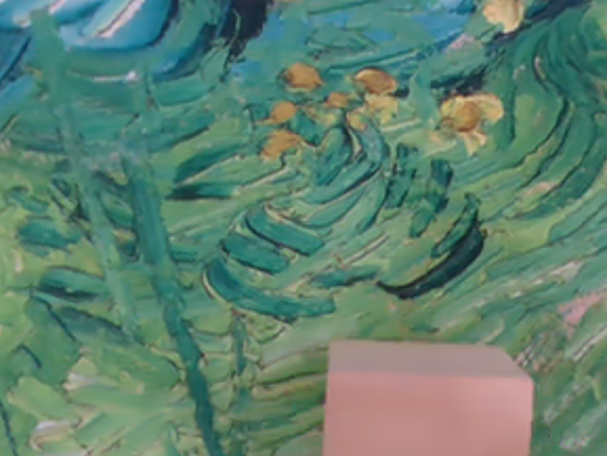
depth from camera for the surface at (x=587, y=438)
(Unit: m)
0.330 metres
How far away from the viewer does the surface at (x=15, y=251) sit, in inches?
13.1 inches
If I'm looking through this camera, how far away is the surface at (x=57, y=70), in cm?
32.9 centimetres
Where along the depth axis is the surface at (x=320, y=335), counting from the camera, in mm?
332 millimetres
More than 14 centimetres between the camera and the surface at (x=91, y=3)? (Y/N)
Y
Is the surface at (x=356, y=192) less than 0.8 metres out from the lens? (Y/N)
Y
